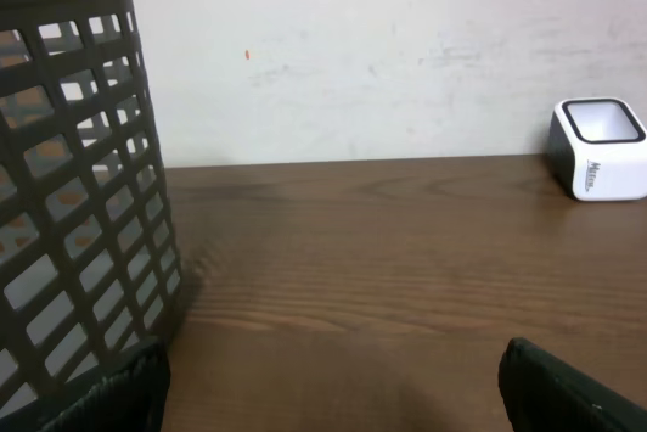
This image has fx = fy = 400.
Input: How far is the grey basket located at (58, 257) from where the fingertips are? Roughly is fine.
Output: roughly 0.16 m
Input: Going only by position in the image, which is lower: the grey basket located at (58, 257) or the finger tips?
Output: the finger tips
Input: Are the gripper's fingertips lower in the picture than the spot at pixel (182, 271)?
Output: yes
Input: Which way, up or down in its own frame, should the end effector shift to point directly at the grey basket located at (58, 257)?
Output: down
